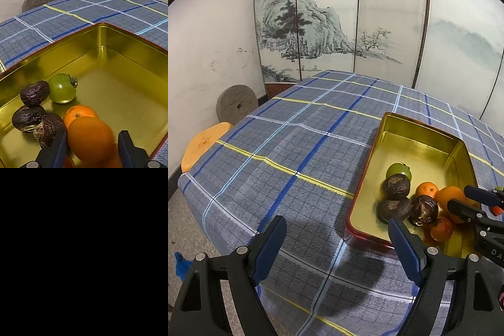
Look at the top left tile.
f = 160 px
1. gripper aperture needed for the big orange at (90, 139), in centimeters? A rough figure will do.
3
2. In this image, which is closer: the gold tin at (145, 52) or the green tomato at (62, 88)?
green tomato
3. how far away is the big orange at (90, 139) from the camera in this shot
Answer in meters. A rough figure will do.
0.10
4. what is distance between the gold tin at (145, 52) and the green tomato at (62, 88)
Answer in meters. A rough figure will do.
0.13
